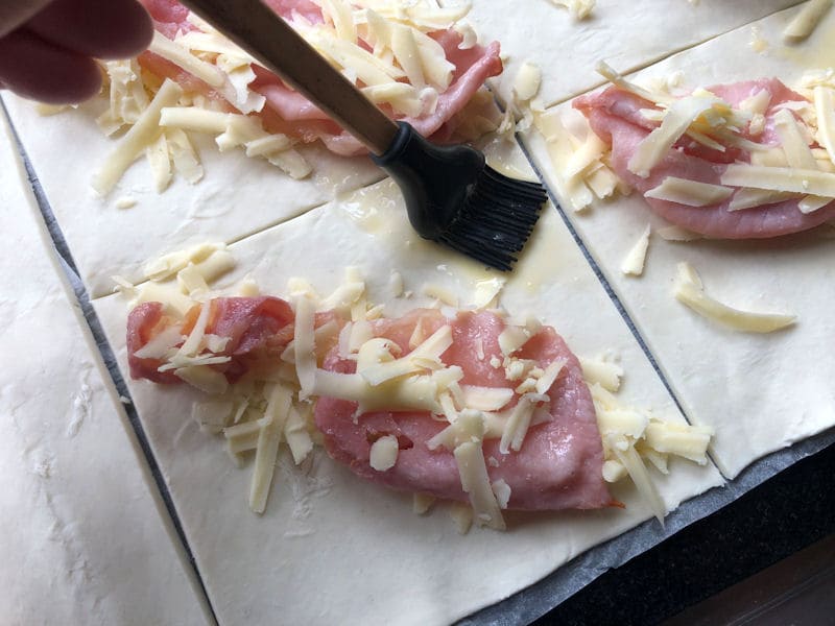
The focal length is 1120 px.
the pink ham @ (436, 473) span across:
57mm.
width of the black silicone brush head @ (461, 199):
29mm.
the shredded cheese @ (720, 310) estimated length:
38mm.
